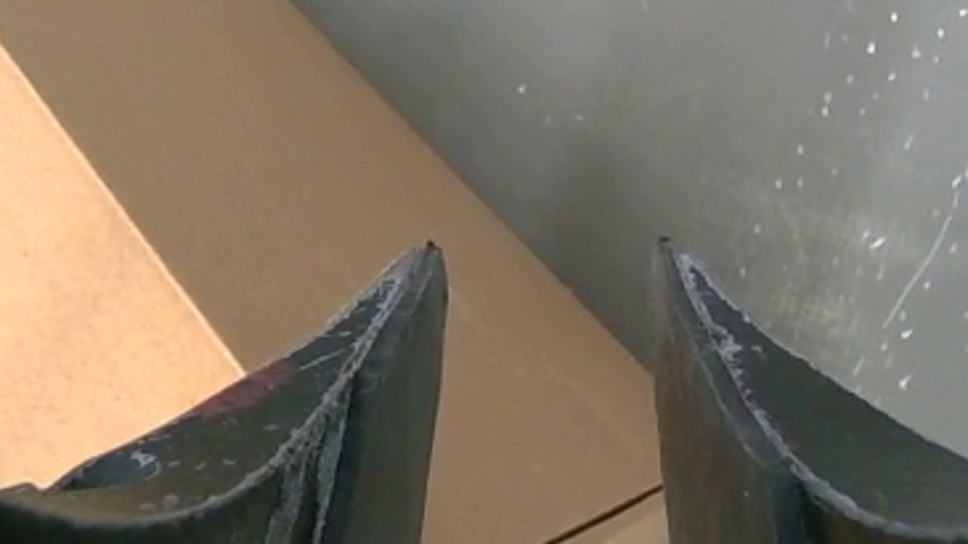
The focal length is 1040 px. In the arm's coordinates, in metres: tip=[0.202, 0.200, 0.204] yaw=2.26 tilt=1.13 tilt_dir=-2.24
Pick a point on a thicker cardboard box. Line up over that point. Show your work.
Thicker cardboard box: at (57, 171)
Where the gripper would land: (811, 312)
Offset right in the image ≈ -0.109 m
Offset up in the image ≈ 0.022 m
Image right, in the arm's axes = (cos(yaw), sin(yaw)) = (cos(2.26), sin(2.26)) = (-0.636, 0.772)
Image up, in the arm's axes = (-sin(yaw), cos(yaw)) = (-0.772, -0.636)
Move = offset right × image right + offset up × image up = -0.109 × (-0.636, 0.772) + 0.022 × (-0.772, -0.636) = (0.052, -0.098) m
Goal = tip + move = (0.202, 0.200) + (0.052, -0.098) = (0.254, 0.102) m
Distance to move = √(0.052² + (-0.098)²) = 0.111 m
Lined up before moving (within 0.02 m)? 0.111 ≥ 0.02, so no
